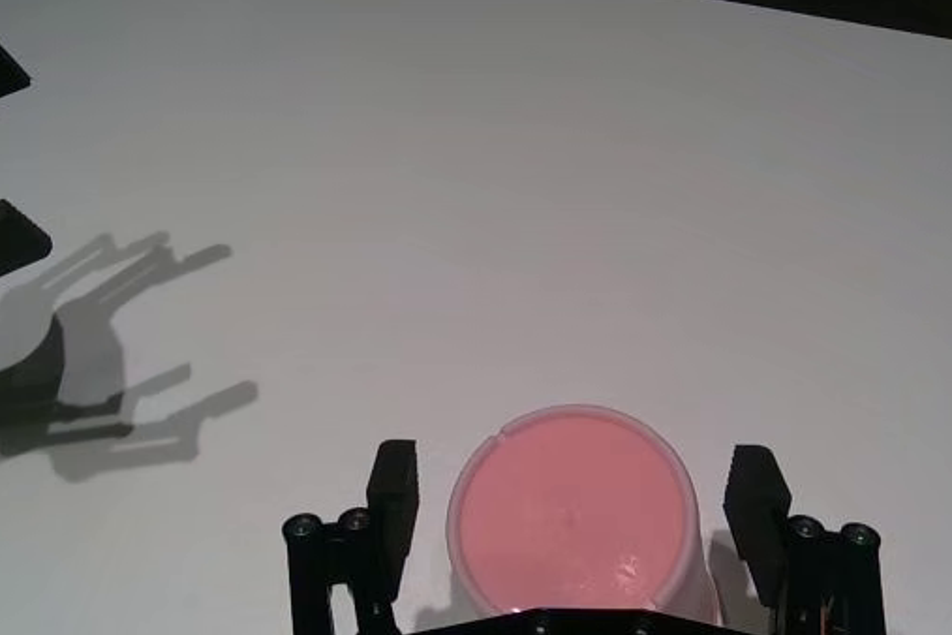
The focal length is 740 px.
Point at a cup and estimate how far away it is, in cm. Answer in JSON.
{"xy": [571, 511], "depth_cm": 15.6}
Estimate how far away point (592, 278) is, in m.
0.291
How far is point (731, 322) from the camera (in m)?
0.272
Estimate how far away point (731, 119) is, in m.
0.325
